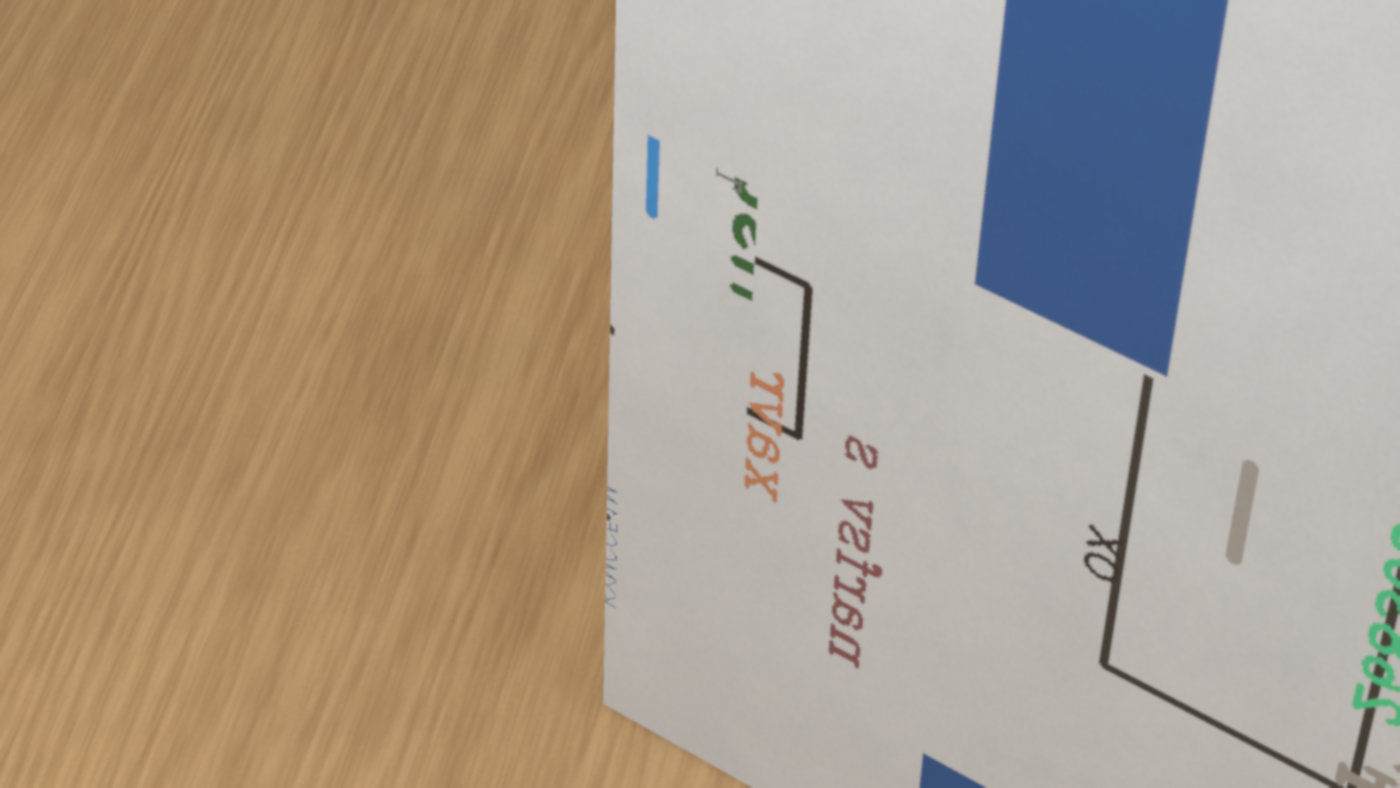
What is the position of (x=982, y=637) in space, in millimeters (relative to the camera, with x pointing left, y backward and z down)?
(-40, -523, 35)

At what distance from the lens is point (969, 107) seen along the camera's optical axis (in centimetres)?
46.4

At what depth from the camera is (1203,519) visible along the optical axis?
48.1 centimetres

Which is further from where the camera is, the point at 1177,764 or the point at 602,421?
the point at 602,421

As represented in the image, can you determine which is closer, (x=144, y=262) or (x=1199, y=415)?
(x=1199, y=415)

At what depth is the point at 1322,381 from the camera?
45.4 centimetres

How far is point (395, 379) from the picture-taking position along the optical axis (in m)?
0.65

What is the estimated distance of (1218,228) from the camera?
0.45m

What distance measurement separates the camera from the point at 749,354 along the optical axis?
0.52m

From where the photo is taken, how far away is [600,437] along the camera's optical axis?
0.64 metres

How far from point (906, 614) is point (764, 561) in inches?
1.00

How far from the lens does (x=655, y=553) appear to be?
0.56 metres

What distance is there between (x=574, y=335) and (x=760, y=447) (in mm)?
132

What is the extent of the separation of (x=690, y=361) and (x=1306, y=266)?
11.2 centimetres

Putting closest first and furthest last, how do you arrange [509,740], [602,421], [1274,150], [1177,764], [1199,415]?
[1274,150], [1199,415], [1177,764], [509,740], [602,421]

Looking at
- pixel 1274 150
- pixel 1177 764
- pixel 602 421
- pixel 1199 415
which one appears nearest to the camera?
pixel 1274 150

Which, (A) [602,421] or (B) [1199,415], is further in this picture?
(A) [602,421]

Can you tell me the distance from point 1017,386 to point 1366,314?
0.06 m

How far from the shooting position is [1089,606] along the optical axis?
1.657 feet

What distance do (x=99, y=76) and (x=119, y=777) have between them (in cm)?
17.8

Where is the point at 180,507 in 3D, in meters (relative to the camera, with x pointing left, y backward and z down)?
(0.088, -0.621, 0.019)

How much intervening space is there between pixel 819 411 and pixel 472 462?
12.8 centimetres

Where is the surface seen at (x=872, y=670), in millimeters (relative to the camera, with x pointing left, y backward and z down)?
(-26, -543, 41)
